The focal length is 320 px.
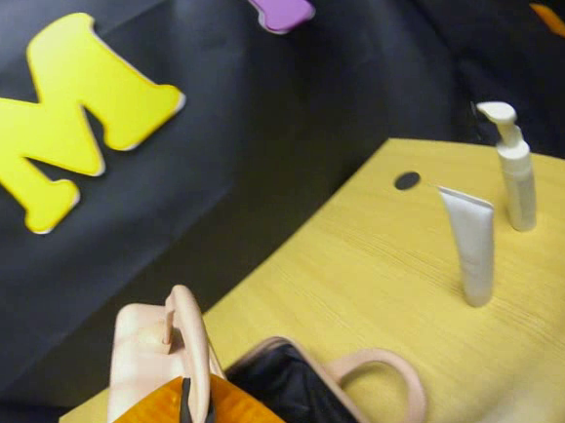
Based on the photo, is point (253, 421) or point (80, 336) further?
point (80, 336)

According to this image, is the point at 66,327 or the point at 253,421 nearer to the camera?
the point at 253,421

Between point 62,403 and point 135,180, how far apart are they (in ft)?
1.886

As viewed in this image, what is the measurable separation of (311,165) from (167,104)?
28.1 cm

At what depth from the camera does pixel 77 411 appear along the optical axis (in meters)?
0.414

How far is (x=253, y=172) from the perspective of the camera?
20.37 inches

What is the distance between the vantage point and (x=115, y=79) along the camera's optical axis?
0.386 m

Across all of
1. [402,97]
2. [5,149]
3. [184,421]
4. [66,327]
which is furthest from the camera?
[402,97]

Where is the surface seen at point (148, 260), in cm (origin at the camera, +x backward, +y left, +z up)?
(-45.9, 21.5, -9.0)

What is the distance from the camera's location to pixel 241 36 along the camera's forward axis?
0.461 m

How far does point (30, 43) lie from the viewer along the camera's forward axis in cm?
30.4

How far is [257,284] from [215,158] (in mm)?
263

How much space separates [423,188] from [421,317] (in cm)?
26.8

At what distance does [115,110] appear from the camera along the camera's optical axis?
39.5cm

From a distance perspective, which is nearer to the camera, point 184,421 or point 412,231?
point 184,421

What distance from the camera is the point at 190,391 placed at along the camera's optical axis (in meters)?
0.098

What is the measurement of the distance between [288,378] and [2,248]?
1.590 feet

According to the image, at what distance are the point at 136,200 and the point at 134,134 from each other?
118 mm

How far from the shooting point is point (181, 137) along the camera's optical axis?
0.450 m

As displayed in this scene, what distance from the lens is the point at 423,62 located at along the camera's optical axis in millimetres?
678

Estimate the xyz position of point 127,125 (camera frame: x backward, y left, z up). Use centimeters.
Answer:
(-40.8, 22.3, 15.5)

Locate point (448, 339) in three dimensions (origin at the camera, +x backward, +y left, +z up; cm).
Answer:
(-28.7, -20.0, -15.0)

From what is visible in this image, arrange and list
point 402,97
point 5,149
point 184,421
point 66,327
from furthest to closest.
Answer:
point 402,97, point 66,327, point 5,149, point 184,421
